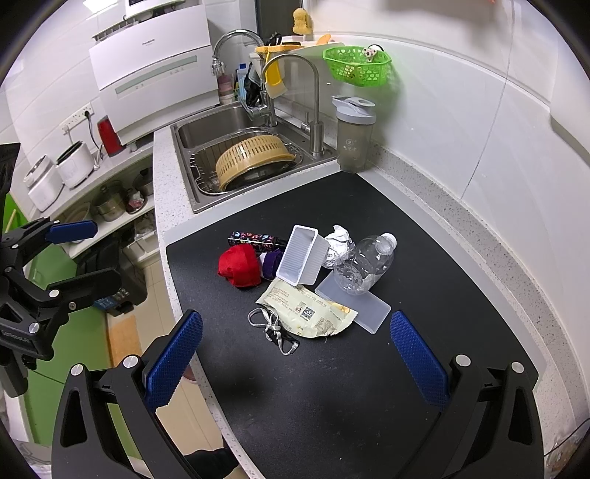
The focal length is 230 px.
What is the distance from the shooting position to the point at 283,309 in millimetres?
289

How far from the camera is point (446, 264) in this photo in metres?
0.35

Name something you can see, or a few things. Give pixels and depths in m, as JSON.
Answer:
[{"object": "flat translucent lid", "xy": [356, 303], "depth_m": 0.311}, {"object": "purple scrap", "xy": [271, 264], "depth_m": 0.331}, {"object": "crumpled white paper", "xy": [337, 241], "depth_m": 0.330}]

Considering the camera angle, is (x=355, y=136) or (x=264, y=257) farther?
(x=355, y=136)

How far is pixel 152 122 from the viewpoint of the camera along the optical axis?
80.0 centimetres

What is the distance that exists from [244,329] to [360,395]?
0.18 m

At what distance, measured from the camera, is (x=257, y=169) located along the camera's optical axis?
0.48 meters

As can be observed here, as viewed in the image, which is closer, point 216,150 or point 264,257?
point 264,257

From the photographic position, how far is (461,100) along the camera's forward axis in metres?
0.25

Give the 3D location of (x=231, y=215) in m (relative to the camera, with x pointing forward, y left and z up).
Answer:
(0.437, 0.130, 0.070)

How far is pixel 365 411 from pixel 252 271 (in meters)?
0.25

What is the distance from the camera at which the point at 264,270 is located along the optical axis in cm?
33.3

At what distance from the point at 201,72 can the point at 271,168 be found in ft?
2.49

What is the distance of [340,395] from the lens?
0.24 m

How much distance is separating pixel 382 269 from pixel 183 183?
0.52 metres

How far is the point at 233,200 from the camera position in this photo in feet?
1.52

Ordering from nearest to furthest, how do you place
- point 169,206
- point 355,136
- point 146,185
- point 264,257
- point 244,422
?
point 244,422 → point 264,257 → point 355,136 → point 169,206 → point 146,185

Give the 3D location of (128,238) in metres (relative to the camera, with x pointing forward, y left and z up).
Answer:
(1.237, 1.145, 0.077)
